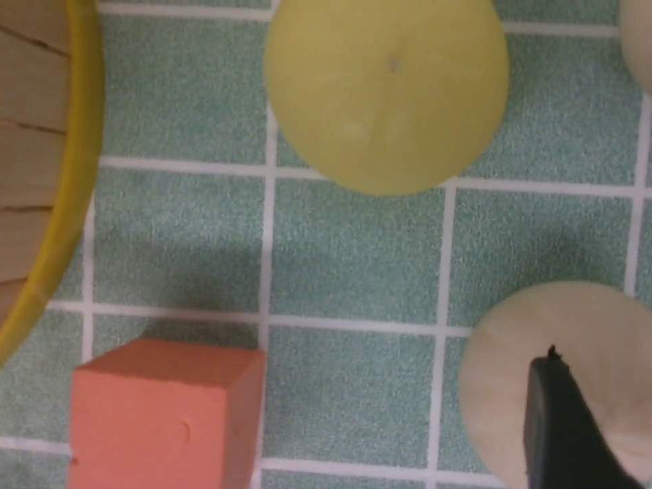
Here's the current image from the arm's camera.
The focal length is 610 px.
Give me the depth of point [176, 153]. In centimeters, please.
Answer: 16.9 centimeters.
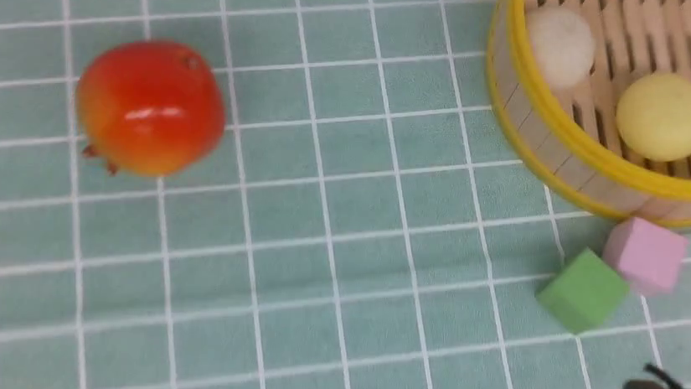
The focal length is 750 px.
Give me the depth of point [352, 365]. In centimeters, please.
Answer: 44.0 centimeters.
